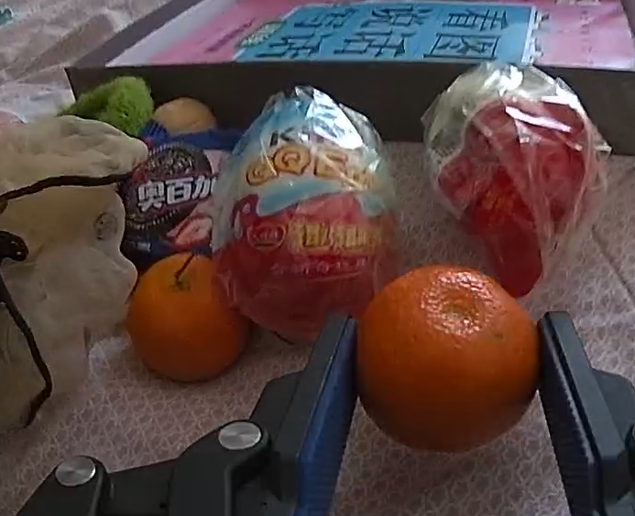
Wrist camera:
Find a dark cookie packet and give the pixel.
(172, 203)
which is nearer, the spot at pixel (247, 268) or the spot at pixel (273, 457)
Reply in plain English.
The spot at pixel (273, 457) is the nearer one.
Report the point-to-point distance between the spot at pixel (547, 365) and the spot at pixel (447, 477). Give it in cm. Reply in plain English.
Close to 4.3 cm.
